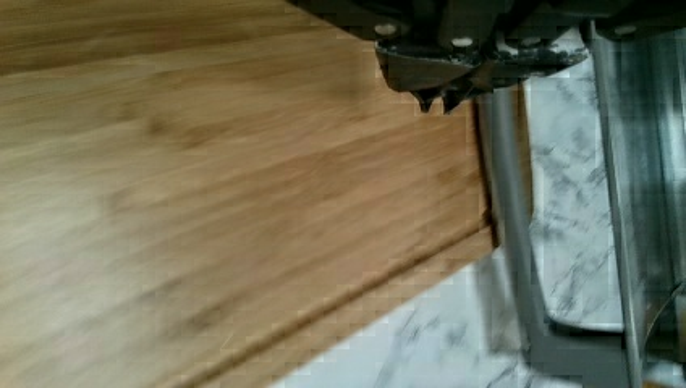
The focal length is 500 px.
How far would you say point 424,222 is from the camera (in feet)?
0.842

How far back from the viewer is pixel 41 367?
158 millimetres

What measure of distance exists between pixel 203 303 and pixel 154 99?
0.255 ft

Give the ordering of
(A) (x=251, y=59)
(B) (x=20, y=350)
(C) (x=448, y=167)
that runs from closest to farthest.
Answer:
(B) (x=20, y=350)
(A) (x=251, y=59)
(C) (x=448, y=167)

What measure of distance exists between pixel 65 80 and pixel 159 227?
0.058 metres

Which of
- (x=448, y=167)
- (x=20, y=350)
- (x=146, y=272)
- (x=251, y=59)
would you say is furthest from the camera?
(x=448, y=167)

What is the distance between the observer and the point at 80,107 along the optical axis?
0.167 m

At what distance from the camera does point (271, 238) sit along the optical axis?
0.206 m

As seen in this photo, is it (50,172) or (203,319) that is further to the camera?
(203,319)

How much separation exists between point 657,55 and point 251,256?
0.349m

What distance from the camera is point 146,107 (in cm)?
18.0

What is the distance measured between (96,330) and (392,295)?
129 mm

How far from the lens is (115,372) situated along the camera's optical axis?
0.170 meters

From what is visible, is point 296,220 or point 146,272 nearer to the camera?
point 146,272

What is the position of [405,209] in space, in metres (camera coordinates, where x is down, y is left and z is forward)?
(0.010, -0.028, 0.250)

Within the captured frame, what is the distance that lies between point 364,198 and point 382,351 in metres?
0.086

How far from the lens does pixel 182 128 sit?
0.187m

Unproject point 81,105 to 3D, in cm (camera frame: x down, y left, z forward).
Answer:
(-2.8, 9.0, 16.8)

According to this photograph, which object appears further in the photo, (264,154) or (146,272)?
(264,154)

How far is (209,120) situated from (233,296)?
6.9cm

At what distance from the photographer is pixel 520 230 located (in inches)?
10.75

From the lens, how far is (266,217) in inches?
8.09

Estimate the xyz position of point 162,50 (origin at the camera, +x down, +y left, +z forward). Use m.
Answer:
(-0.051, 0.069, 0.184)
